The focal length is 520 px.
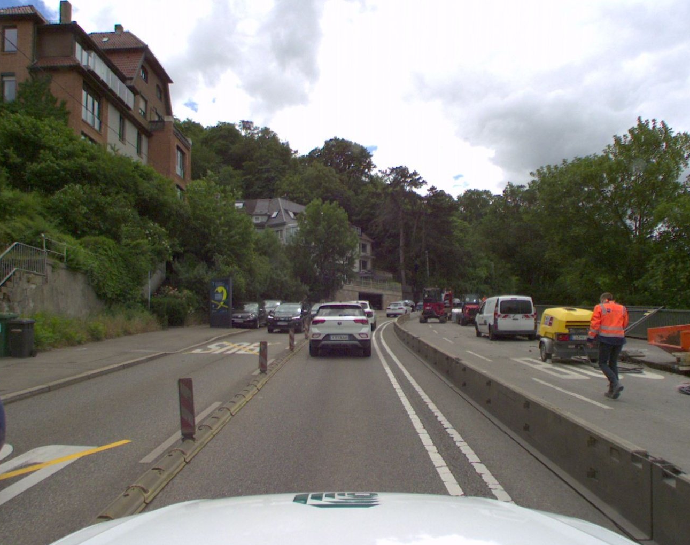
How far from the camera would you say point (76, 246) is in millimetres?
19905

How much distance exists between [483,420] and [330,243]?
50.8m

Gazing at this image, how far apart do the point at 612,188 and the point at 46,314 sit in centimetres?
2495

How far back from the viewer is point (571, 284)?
27.7 m

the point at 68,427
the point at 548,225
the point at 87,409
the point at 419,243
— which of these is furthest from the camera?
the point at 419,243

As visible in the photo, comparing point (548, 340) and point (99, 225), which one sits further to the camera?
point (99, 225)

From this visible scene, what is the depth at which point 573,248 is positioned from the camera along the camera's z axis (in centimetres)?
2501

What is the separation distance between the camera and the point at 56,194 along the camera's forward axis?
2498 cm

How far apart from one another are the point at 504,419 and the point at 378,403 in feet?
6.48

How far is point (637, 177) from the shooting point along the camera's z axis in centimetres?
2251

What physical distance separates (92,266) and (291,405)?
53.5 feet

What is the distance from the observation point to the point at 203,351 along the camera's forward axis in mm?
15914

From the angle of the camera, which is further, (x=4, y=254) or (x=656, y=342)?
(x=4, y=254)

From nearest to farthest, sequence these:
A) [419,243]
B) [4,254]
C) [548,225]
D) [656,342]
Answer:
1. [656,342]
2. [4,254]
3. [548,225]
4. [419,243]

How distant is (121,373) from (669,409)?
998 cm

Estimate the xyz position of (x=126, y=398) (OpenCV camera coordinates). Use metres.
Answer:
(-3.47, 1.97, 7.98)

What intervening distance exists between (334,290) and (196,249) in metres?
28.2

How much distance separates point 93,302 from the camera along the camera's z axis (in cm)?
2105

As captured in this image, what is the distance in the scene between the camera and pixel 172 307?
2602cm

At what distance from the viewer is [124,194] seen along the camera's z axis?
2728cm

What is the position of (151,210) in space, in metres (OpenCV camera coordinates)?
(-11.14, -3.48, 29.46)

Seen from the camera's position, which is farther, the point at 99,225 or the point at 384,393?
the point at 99,225

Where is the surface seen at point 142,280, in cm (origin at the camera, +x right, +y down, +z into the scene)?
(-961, 38, 2416)
